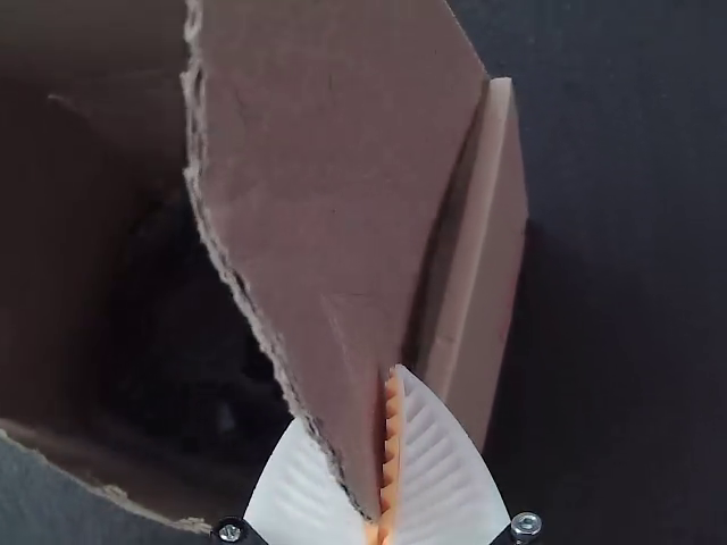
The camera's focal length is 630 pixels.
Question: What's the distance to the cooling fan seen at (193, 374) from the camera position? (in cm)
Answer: 25.1 centimetres, roughly.

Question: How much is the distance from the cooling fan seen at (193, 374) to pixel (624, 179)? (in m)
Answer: The distance is about 0.189 metres.

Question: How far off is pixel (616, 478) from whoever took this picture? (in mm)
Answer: Roughly 197 millimetres from the viewpoint.

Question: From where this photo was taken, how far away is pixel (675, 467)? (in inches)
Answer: Somewhere near 7.5 inches.

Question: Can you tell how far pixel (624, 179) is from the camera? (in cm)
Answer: Approximately 21.4 centimetres.

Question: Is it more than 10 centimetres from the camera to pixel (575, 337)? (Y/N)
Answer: Y

